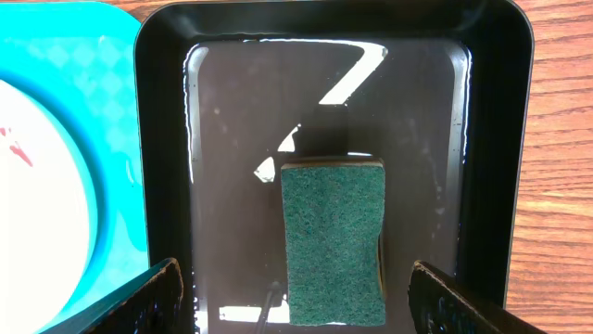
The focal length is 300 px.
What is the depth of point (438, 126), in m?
0.18
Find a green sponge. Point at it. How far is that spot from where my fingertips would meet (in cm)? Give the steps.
Where the fingertips would meet: pixel (293, 276), depth ≈ 9.5 cm
Green sponge: pixel (332, 190), depth ≈ 15.9 cm
Forward = object depth - fingertip depth = 15.9 - 9.5 = 6.4 cm
Right of the fingertips ≈ 2.0 cm
Down from the fingertips ≈ -2.2 cm
Straight-line distance = sqrt(forward^2 + right^2 + down^2) = sqrt(6.4^2 + 2.0^2 + (-2.2)^2) = 7.1 cm
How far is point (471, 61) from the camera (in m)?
0.17
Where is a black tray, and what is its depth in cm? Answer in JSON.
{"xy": [485, 26], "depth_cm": 14.8}
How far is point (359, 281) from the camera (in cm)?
16.2
